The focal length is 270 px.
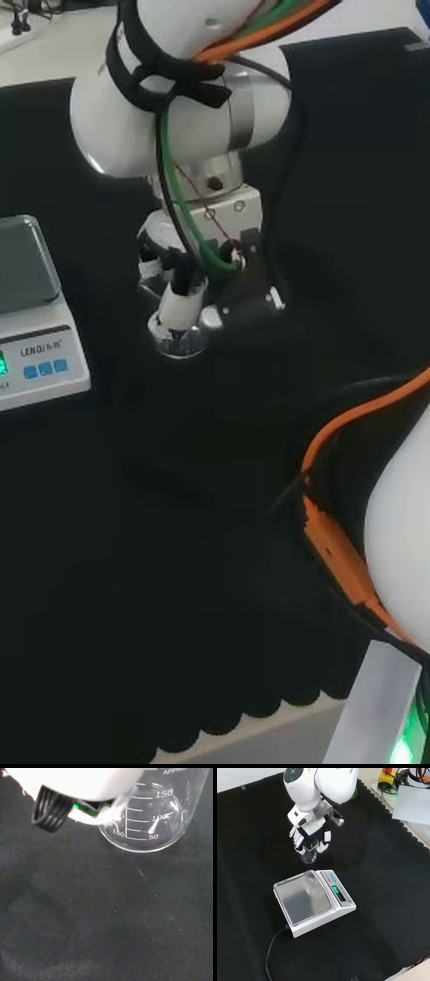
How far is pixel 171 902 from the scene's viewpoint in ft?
0.515

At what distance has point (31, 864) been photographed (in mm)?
167

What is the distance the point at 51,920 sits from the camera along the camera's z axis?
149 mm

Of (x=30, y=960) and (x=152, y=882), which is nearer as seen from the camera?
(x=30, y=960)

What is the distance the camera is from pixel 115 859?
0.171 metres

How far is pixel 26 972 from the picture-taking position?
0.441 feet

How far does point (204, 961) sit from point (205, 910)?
0.094 ft

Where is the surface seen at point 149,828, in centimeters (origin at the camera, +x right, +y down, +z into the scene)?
(2.7, -2.9, 17.1)

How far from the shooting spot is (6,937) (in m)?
0.143

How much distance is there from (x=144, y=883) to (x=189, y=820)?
5.5cm

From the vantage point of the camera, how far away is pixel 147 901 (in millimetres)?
157

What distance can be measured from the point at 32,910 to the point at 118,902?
48mm

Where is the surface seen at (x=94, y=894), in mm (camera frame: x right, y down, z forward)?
(-7, 12, 158)

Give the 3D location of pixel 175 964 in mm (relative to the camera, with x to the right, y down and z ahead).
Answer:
(35, 46, 139)

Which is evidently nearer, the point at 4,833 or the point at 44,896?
the point at 44,896

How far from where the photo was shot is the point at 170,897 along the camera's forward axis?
0.159 meters

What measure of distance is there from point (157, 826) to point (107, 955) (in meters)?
0.084

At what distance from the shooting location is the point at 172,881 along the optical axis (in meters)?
0.164

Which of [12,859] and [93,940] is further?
[12,859]
